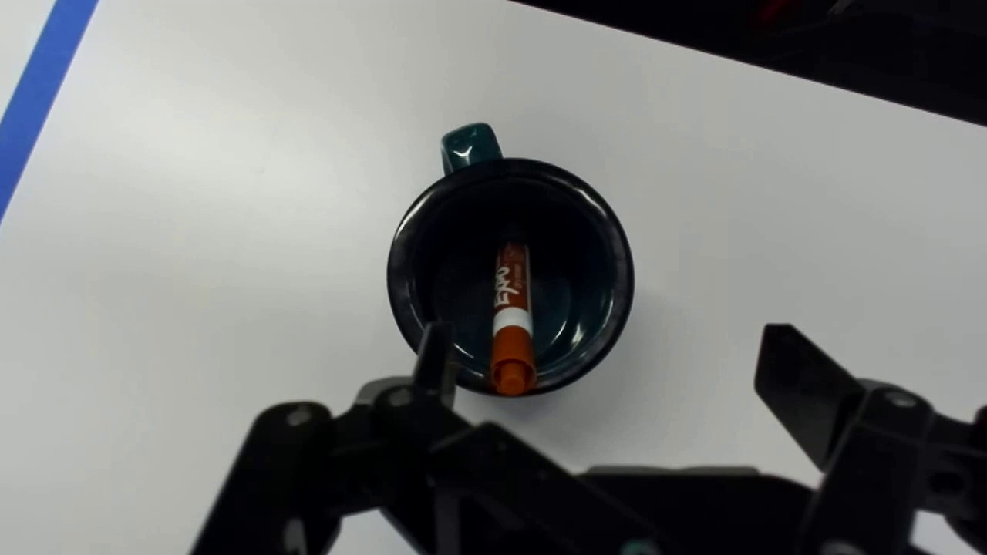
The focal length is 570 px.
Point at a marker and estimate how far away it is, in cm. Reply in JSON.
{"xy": [512, 357], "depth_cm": 21.4}
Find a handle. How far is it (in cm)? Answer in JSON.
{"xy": [471, 147], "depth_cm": 26.0}
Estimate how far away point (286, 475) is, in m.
0.092
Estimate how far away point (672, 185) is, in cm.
34.6
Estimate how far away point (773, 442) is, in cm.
32.3
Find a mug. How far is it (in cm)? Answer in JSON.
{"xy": [495, 191], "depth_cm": 25.6}
